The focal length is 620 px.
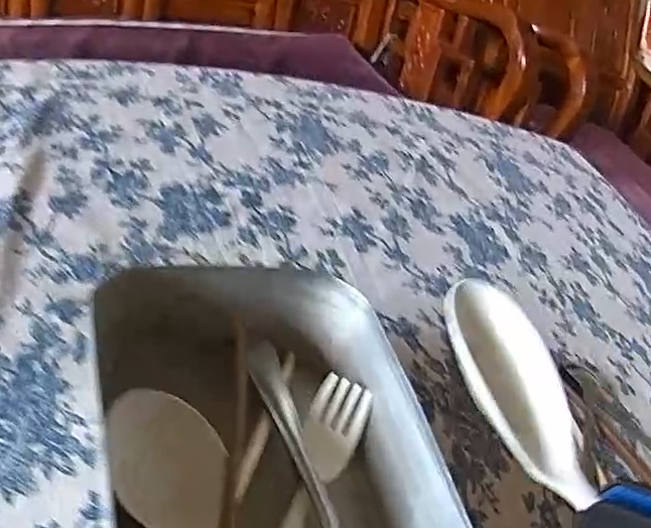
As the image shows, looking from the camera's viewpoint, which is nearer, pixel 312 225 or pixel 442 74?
pixel 312 225

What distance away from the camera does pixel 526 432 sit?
167 millimetres

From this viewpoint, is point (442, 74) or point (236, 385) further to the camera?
point (442, 74)

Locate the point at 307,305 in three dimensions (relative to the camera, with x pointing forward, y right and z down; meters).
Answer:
(0.285, -0.008, 0.019)

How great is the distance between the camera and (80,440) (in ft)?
0.764

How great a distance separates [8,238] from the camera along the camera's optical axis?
32.2 cm

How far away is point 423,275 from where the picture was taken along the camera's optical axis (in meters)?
0.417

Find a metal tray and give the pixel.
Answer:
(436, 473)

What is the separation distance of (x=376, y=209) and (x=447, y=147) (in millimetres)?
208

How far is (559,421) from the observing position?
17.1 centimetres

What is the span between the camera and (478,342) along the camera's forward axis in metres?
0.172

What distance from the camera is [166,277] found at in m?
0.254

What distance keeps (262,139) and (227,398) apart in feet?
0.973

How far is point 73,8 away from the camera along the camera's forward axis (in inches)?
42.76

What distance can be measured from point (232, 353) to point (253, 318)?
0.019m

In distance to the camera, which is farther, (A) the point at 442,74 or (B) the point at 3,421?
(A) the point at 442,74

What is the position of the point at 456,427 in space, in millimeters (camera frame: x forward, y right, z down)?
(312, 70, 80)

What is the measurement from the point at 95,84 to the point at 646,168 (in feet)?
4.186

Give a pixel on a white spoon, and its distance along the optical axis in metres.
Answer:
(164,468), 0.204 metres
